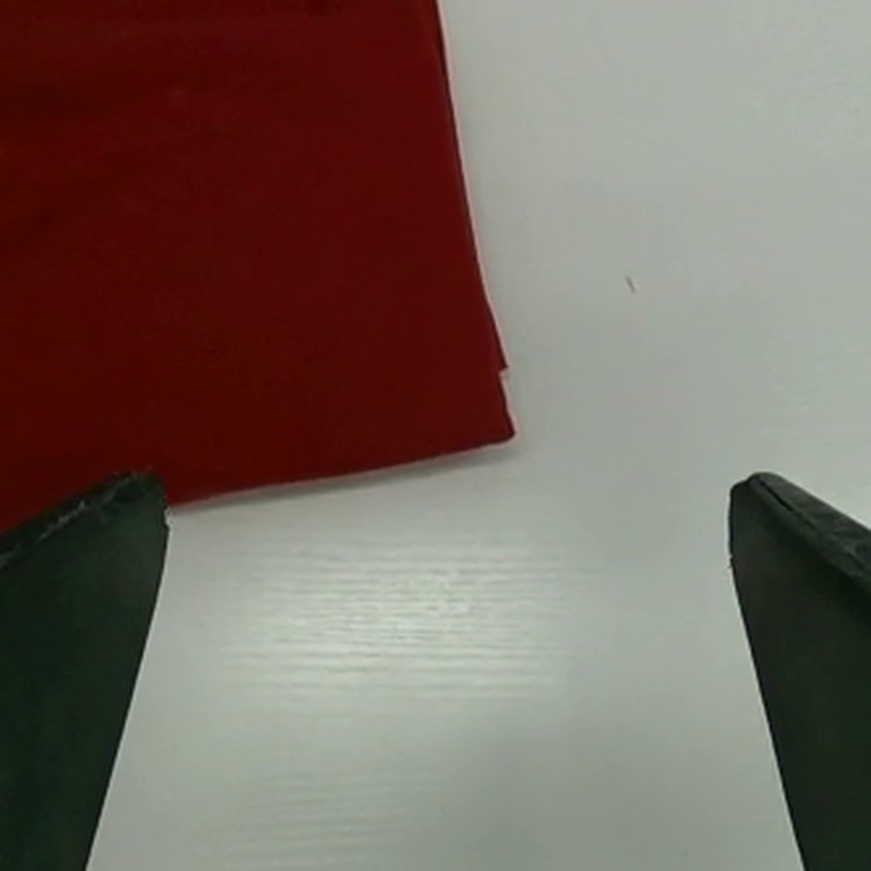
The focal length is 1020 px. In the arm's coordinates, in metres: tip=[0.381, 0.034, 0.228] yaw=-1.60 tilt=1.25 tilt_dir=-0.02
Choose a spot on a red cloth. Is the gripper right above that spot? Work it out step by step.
Red cloth: pixel (186, 256)
Going straight down, the gripper lands at: (481, 648)
Offset right in the picture: about -0.109 m
Offset up in the picture: about 0.140 m
Picture right, in the arm's axes = (cos(yaw), sin(yaw)) = (cos(-1.60), sin(-1.60)) = (-0.029, -1.000)
Picture up, in the arm's axes = (-sin(yaw), cos(yaw)) = (1.000, -0.029)
Move = offset right * picture right + offset up * picture up = -0.109 * (-0.029, -1.000) + 0.140 * (1.000, -0.029) = (0.143, 0.105) m
New position = tip + move = (0.381, 0.034) + (0.143, 0.105) = (0.524, 0.139) m
Length of the move = sqrt(0.143^2 + 0.105^2) = 0.177 m
Lined up (within 0.02 m)? 0.177 >= 0.02, so no
